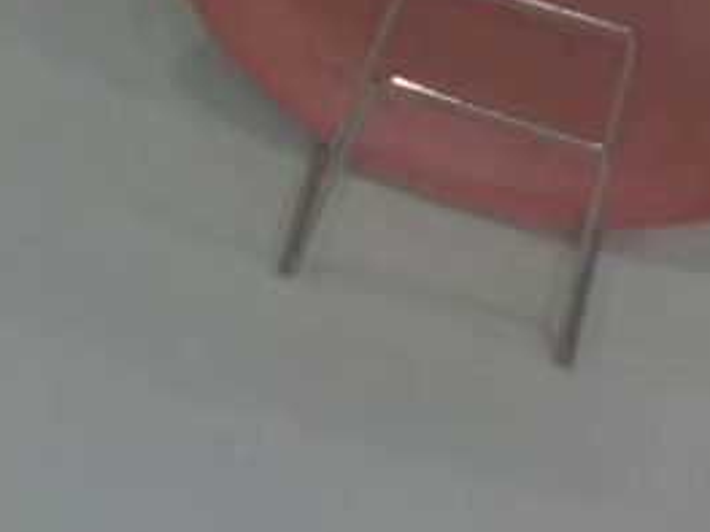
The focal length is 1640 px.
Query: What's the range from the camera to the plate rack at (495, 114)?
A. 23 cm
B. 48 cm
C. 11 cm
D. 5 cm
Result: B. 48 cm
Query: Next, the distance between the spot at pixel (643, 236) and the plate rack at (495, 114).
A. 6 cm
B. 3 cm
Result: A. 6 cm
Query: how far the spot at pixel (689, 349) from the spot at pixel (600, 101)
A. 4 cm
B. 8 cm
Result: B. 8 cm
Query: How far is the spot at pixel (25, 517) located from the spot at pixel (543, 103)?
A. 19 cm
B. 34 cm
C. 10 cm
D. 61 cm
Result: A. 19 cm
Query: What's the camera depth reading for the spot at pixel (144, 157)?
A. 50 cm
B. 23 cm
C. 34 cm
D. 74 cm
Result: A. 50 cm
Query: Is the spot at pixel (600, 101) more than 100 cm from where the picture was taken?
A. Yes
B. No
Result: B. No
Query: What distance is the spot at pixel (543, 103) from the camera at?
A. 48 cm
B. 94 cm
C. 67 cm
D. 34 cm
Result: A. 48 cm
